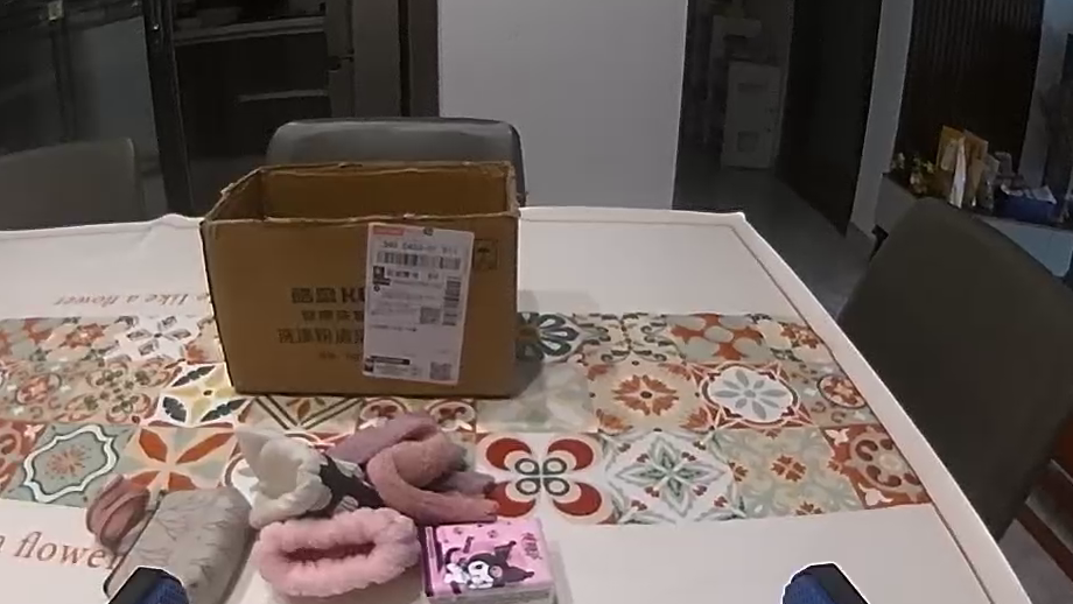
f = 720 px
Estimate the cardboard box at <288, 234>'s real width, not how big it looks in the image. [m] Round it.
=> 0.23 m
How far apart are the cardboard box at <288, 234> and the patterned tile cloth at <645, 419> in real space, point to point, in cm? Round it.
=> 30 cm
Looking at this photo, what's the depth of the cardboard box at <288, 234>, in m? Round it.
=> 0.49 m
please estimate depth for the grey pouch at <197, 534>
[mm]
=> 394 mm
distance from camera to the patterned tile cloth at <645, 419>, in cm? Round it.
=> 54 cm
